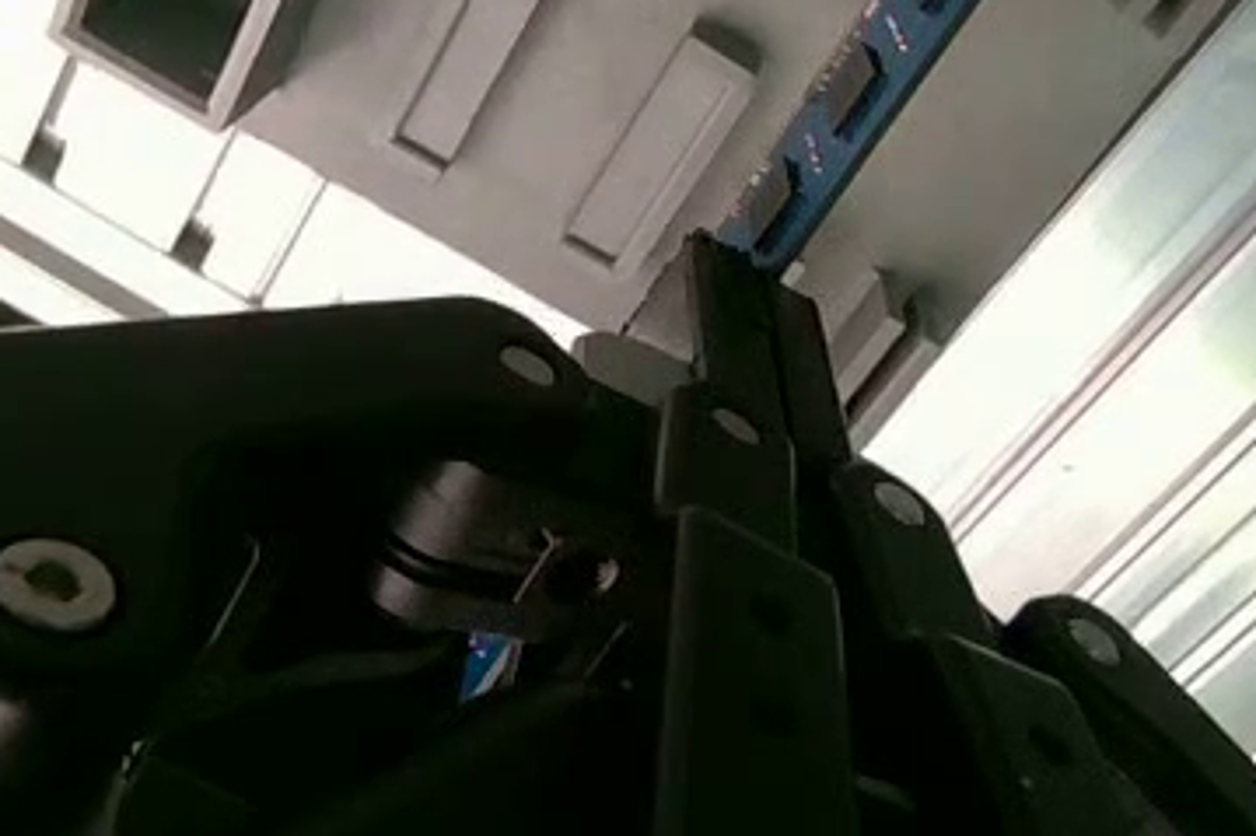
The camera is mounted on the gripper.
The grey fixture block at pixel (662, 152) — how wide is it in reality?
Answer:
Best guess: 1.9 cm.
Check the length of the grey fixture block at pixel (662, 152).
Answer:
About 5.6 cm, I think.
